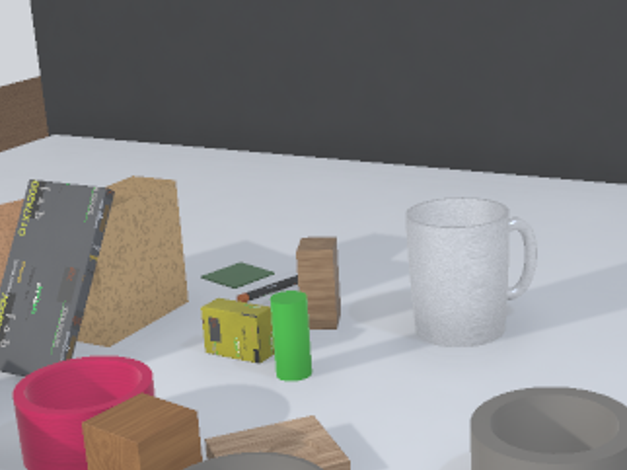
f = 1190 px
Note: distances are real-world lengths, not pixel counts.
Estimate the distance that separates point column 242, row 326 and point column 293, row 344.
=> Roughly 5.8 centimetres
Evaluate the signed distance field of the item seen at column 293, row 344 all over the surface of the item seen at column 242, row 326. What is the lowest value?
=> Roughly 2.0 centimetres
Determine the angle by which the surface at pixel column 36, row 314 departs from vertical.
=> Roughly 32 degrees
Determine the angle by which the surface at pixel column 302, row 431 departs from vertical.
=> Roughly 88 degrees
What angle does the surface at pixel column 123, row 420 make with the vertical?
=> Roughly 90 degrees
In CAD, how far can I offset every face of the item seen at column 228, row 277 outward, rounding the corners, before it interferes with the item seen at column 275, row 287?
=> Roughly 3.0 centimetres
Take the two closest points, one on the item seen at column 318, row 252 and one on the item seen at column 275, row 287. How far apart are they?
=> Roughly 6.0 centimetres
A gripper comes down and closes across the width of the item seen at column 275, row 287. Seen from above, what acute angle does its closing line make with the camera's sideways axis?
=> Roughly 51 degrees
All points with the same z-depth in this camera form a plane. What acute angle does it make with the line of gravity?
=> Roughly 18 degrees
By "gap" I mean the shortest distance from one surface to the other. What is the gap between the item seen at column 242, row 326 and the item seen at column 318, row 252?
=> Roughly 4.9 centimetres
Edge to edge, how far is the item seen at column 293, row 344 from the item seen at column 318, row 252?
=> Roughly 7.1 centimetres
